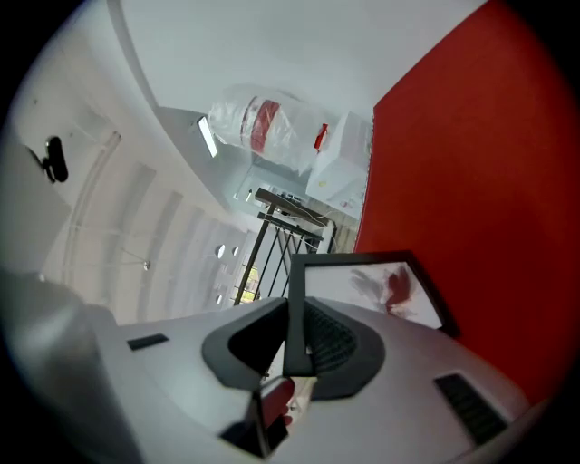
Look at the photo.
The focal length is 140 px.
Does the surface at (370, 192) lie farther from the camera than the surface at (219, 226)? no
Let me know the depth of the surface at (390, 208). The camera is 8.3 inches from the surface at (390, 208).
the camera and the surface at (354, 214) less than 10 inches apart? no
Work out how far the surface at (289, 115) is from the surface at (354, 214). Straight line: 19.8 inches.
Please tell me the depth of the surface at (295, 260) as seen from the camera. 5.3 inches.
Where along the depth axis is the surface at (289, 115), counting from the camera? Roughly 14.6 inches from the viewpoint.
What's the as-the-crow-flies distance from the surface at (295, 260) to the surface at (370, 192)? Somewhere around 10.1 inches.
